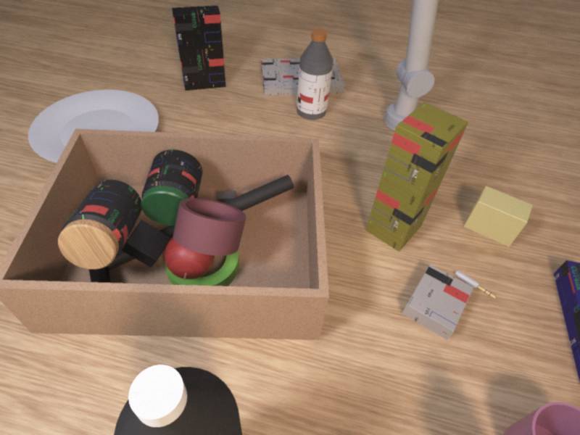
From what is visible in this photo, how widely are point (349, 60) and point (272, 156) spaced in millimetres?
537

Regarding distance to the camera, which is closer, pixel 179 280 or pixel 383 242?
pixel 179 280

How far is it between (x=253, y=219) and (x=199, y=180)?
124 mm

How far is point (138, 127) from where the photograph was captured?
2.852 feet

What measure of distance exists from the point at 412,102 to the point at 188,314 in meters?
0.625

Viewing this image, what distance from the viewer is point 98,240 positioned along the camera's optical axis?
510 millimetres

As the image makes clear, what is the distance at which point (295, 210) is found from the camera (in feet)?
2.442

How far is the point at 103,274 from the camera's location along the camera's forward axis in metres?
0.592

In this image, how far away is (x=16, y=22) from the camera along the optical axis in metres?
1.153

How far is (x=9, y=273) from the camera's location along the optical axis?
1.661 feet

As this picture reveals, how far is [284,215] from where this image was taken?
73.5 centimetres

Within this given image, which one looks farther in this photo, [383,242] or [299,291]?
[383,242]

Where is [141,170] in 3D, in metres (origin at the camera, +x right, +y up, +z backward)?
(-0.262, 0.083, -0.737)

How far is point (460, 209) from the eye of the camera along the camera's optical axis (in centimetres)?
77.0

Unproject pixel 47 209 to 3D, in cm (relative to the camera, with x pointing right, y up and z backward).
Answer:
(-34.1, 1.2, -58.6)

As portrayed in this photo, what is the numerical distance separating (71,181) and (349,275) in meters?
0.461

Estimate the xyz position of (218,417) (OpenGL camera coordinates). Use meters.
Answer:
(-0.048, -0.134, -0.280)

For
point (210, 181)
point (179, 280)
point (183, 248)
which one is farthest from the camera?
point (210, 181)

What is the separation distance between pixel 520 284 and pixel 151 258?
57.0cm

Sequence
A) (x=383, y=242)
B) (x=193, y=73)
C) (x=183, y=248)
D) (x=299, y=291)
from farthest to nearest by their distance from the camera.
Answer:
(x=193, y=73) > (x=383, y=242) > (x=183, y=248) > (x=299, y=291)

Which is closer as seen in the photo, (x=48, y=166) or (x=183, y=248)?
(x=183, y=248)

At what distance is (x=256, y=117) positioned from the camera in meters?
0.922

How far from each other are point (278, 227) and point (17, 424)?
0.442 metres
